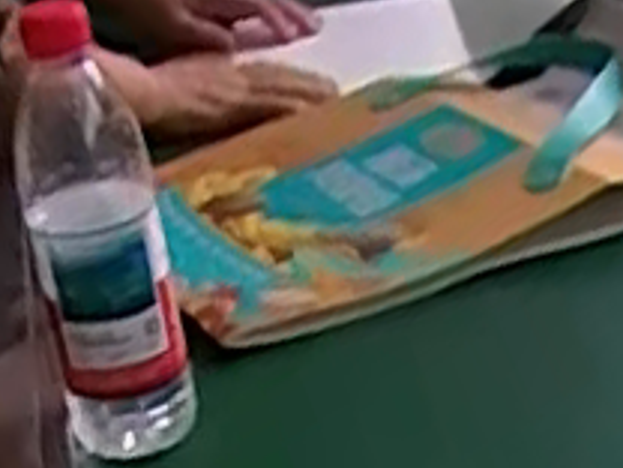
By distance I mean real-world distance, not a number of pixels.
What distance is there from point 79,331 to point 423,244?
0.841ft

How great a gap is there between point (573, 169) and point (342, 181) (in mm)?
145

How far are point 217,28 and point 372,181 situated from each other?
0.362m

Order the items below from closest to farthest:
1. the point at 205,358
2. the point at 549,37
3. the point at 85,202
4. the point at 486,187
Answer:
the point at 85,202, the point at 205,358, the point at 486,187, the point at 549,37

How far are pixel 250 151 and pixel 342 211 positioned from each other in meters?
0.171

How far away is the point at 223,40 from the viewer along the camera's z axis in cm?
140.4

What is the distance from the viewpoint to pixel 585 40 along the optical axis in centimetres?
128.4

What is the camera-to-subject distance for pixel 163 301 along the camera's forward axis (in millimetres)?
804

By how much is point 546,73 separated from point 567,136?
212 millimetres

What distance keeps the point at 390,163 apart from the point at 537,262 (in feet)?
0.493

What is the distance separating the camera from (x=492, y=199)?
39.97 inches

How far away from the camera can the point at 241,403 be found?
90.6 cm

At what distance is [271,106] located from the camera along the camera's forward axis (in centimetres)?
123.8

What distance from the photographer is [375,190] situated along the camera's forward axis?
41.96 inches

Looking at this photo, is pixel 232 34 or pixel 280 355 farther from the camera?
pixel 232 34

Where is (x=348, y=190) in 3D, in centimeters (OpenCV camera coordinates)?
(2.3, -2.7, 106.7)

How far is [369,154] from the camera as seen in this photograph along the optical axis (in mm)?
1103

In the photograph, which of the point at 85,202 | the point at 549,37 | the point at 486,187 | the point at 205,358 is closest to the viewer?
the point at 85,202

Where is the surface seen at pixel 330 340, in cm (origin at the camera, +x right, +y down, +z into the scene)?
(1.1, 5.9, 95.6)

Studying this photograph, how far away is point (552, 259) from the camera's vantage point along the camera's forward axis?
97.8 centimetres

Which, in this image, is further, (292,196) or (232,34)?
(232,34)

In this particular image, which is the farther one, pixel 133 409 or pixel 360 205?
pixel 360 205

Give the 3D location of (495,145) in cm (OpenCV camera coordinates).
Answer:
(11.2, -5.4, 105.2)
